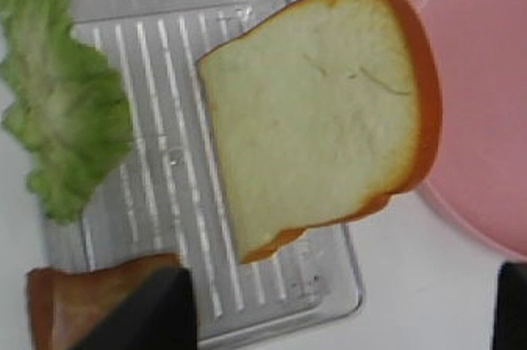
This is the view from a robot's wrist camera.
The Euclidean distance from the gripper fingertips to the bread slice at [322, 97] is 22.5 cm.
